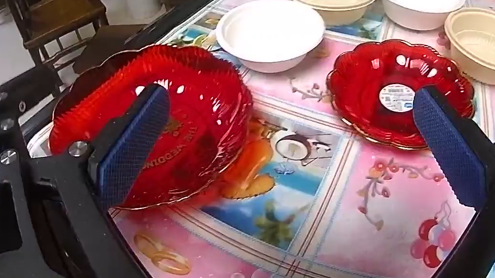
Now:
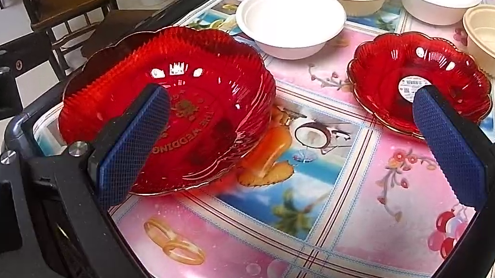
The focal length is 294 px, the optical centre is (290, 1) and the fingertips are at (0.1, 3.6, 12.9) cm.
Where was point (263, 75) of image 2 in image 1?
[242, 91]
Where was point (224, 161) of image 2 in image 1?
[206, 175]
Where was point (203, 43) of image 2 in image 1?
[185, 60]
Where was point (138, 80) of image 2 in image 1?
[124, 98]
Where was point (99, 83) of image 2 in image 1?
[87, 102]
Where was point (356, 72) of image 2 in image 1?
[336, 83]
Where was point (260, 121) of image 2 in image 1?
[239, 135]
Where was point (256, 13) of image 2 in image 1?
[236, 28]
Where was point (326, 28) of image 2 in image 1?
[305, 40]
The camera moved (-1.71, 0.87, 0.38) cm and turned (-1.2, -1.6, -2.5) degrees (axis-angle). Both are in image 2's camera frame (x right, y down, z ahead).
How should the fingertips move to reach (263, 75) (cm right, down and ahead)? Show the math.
Match in image 1: (242, 91)
Lens distortion: too large to triangulate
Depth ≈ 25.7 cm
Right of the camera ≈ -2.4 cm
Down from the camera ≈ 6.7 cm
From the fingertips = (right, down, depth) - fingertips = (-2.4, 6.7, 25.7) - (0.1, 3.6, 12.9) = (-2.5, 3.1, 12.8) cm
Would the fingertips close on that exact spot? no
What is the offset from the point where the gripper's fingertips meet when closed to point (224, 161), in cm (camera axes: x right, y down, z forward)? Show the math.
Match in image 1: (206, 175)
Lens distortion: too large to triangulate
Depth ≈ 19.8 cm
Right of the camera ≈ -5.1 cm
Down from the camera ≈ 12.3 cm
From the fingertips = (right, down, depth) - fingertips = (-5.1, 12.3, 19.8) - (0.1, 3.6, 12.9) = (-5.2, 8.7, 6.9) cm
Would the fingertips close on that exact spot? no
